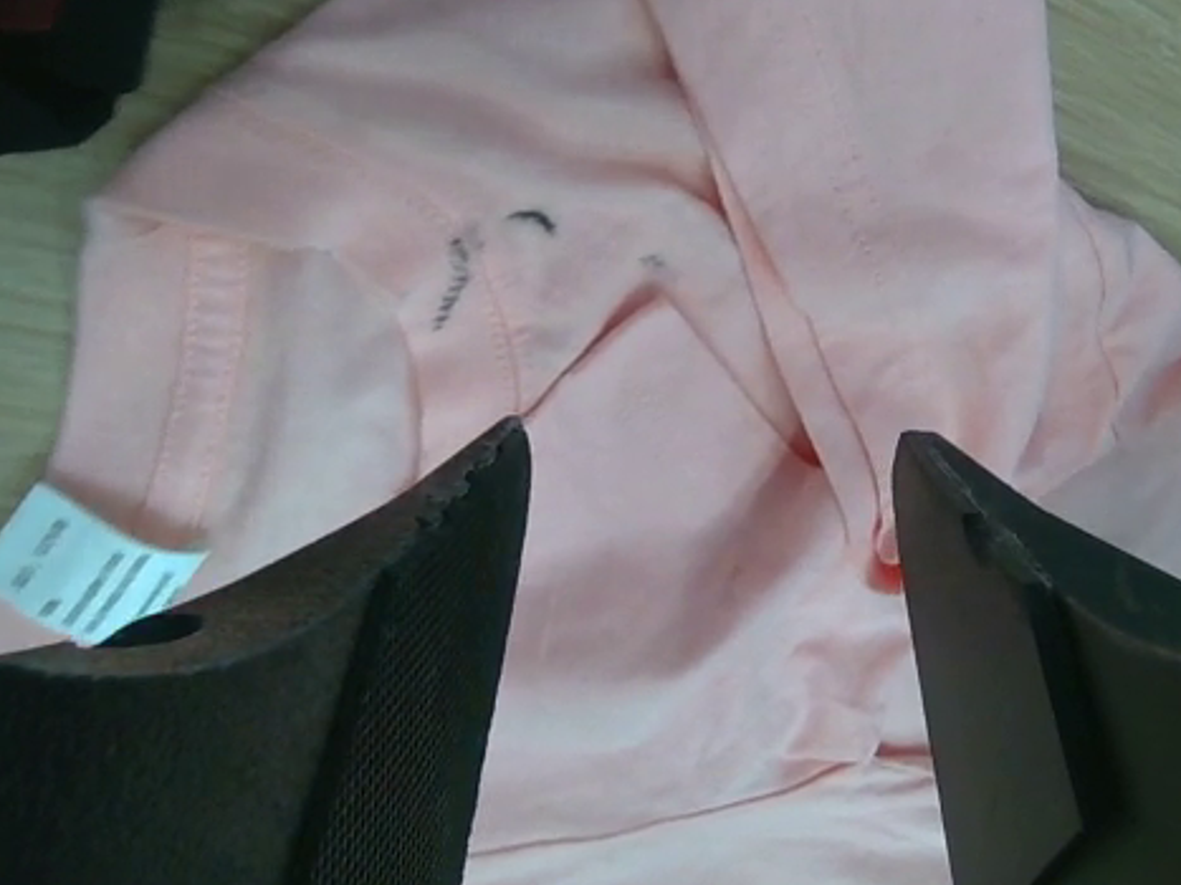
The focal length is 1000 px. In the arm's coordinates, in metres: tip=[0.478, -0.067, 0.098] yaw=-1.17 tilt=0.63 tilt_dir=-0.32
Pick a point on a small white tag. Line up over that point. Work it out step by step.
Small white tag: pixel (61, 565)
Going straight down, the gripper lands at: (562, 264)
Offset right in the image ≈ -0.103 m
Offset up in the image ≈ -0.043 m
Image right, in the arm's axes = (cos(yaw), sin(yaw)) = (cos(-1.17), sin(-1.17)) = (0.390, -0.921)
Image up, in the arm's axes = (-sin(yaw), cos(yaw)) = (0.921, 0.390)
Move = offset right · image right + offset up · image up = -0.103 · (0.390, -0.921) + (-0.043) · (0.921, 0.390) = (-0.080, 0.078) m
New position = tip + move = (0.478, -0.067) + (-0.080, 0.078) = (0.398, 0.011) m
Length of the move = √((-0.080)² + 0.078²) = 0.112 m
Lined up before moving (within 0.02 m)? 0.112 ≥ 0.02, so no
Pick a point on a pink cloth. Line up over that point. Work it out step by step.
Pink cloth: pixel (663, 160)
Going straight down, the gripper lands at: (562, 264)
Offset right in the image ≈ 0.024 m
Offset up in the image ≈ 0.020 m
Image right, in the arm's axes = (cos(yaw), sin(yaw)) = (cos(-1.17), sin(-1.17)) = (0.390, -0.921)
Image up, in the arm's axes = (-sin(yaw), cos(yaw)) = (0.921, 0.390)
Move = offset right · image right + offset up · image up = 0.024 · (0.390, -0.921) + 0.020 · (0.921, 0.390) = (0.028, -0.014) m
New position = tip + move = (0.478, -0.067) + (0.028, -0.014) = (0.506, -0.081) m
Length of the move = √(0.028² + (-0.014)²) = 0.031 m
Lined up before moving (within 0.02 m)? 0.031 ≥ 0.02, so no
